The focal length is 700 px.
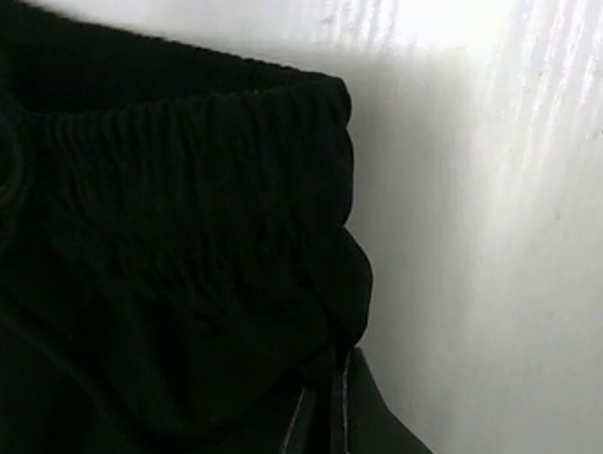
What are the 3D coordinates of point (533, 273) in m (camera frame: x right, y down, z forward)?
(0.062, 0.012, 0.180)

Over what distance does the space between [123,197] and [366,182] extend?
2.50 inches

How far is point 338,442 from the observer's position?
9.1 cm

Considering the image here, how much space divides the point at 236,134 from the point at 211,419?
0.076m

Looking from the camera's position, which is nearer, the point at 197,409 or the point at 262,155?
the point at 262,155

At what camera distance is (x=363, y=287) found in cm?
16.6

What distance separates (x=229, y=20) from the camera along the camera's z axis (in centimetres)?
19.2

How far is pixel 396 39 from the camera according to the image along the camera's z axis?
0.583 ft

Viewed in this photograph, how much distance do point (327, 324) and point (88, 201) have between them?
2.60 inches

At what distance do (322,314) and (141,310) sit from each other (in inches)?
1.93

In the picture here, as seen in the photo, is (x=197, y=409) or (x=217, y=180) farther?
(x=197, y=409)

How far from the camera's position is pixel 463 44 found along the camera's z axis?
17.2 cm

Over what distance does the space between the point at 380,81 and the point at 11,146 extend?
9.4 centimetres

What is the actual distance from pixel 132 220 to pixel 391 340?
0.263 feet

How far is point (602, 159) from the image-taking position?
16.7 centimetres

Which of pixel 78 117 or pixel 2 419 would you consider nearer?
pixel 78 117

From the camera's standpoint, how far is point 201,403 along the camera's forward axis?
7.23 inches

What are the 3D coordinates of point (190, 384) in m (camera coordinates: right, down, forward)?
(-0.029, 0.042, 0.184)

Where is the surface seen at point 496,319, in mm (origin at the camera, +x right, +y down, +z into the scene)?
(54, 25, 187)

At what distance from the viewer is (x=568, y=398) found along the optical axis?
0.608 ft

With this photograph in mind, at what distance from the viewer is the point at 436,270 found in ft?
0.621
